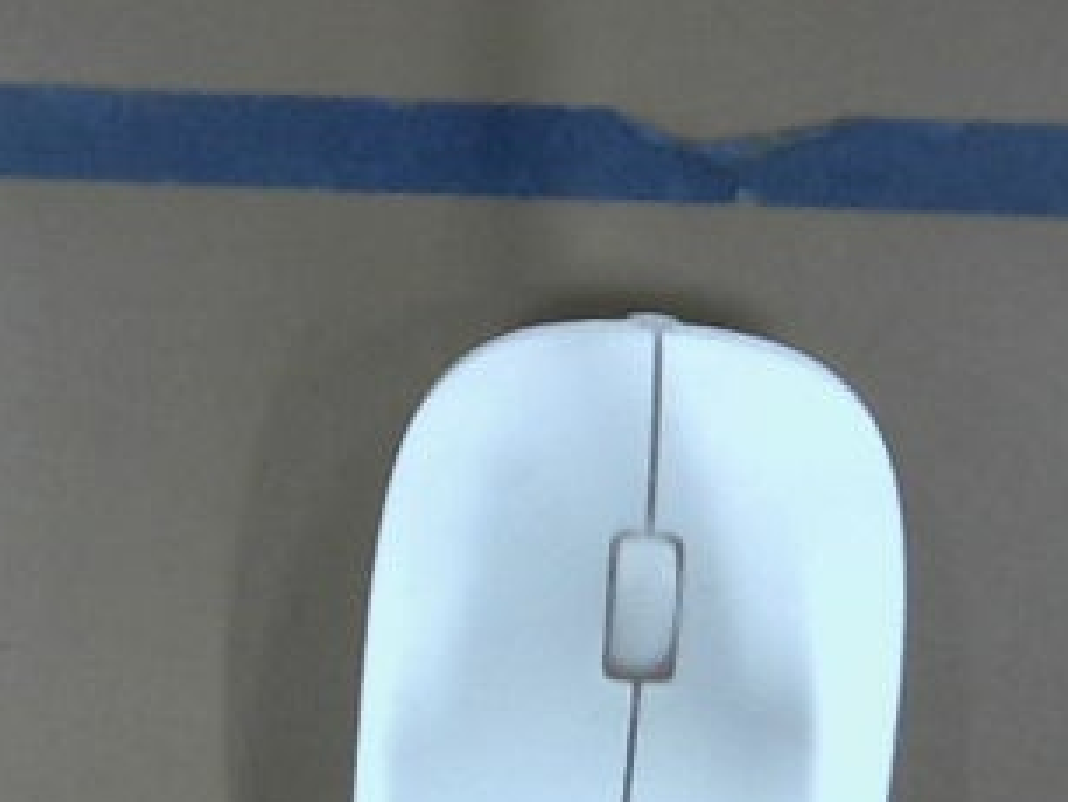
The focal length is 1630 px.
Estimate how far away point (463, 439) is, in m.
0.170
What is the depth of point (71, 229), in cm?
17.8
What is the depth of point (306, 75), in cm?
17.3
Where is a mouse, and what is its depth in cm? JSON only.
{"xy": [639, 572], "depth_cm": 17.0}
